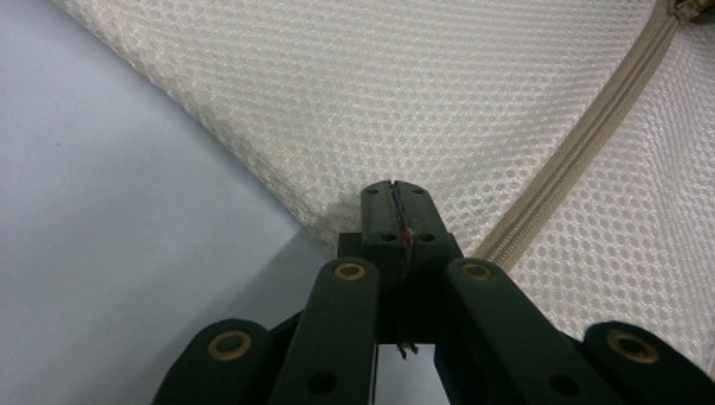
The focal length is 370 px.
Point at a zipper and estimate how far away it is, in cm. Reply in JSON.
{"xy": [503, 248], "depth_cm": 10.7}
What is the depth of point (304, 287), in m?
0.105
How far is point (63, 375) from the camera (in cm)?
8.7
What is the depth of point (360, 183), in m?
0.113
